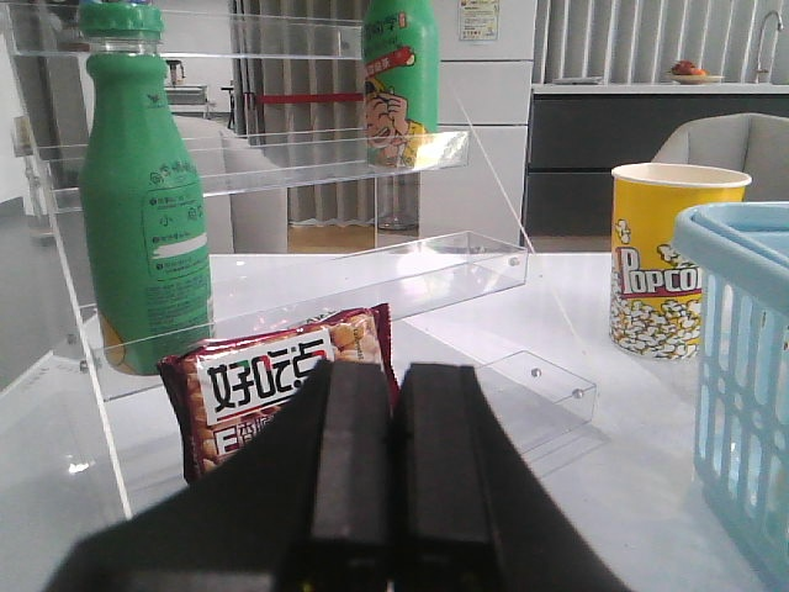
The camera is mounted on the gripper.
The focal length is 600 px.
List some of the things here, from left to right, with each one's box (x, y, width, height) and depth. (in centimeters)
- green bottle: [79, 1, 132, 373], 32.6 cm
- dark red snack bag: [158, 305, 240, 177], 32.7 cm
- green bottle: [362, 0, 77, 168], 48.4 cm
- yellow popcorn bucket: [610, 163, 141, 196], 57.7 cm
- beige chair: [653, 112, 136, 89], 161.5 cm
- light blue plastic basket: [673, 202, 116, 388], 35.1 cm

